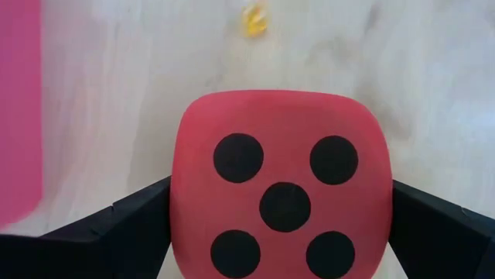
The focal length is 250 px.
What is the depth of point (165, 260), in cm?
17.6
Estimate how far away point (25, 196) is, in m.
0.169
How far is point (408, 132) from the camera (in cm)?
19.1
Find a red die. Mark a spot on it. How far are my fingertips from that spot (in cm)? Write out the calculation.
Where the fingertips would meet: at (272, 185), depth ~ 11.0 cm
Red die: at (282, 202), depth ~ 8.5 cm
Ahead = object depth - fingertip depth = 8.5 - 11.0 = -2.5 cm
Right of the fingertips ~ 0.1 cm
Down from the fingertips ~ 0.2 cm
Total distance = sqrt(ahead**2 + right**2 + down**2) = sqrt((-2.5)**2 + 0.1**2 + 0.2**2) = 2.5 cm
